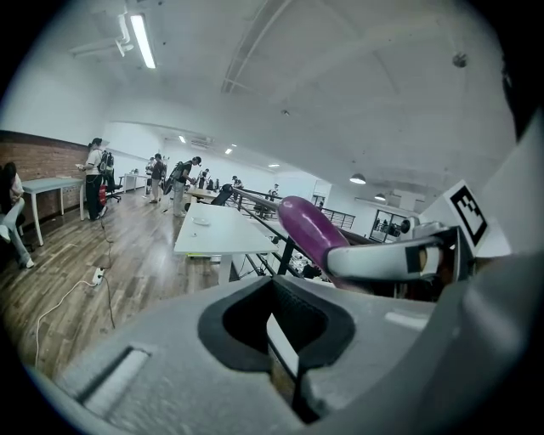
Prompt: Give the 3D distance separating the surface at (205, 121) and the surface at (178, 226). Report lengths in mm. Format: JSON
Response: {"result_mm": 2556}

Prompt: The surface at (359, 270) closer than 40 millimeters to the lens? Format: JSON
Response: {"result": false}

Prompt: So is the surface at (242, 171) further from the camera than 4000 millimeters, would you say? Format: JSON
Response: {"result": true}

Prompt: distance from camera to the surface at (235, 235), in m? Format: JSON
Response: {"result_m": 0.872}

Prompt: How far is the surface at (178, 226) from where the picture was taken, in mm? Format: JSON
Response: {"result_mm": 2372}

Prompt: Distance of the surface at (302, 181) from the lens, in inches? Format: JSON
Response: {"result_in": 250.2}

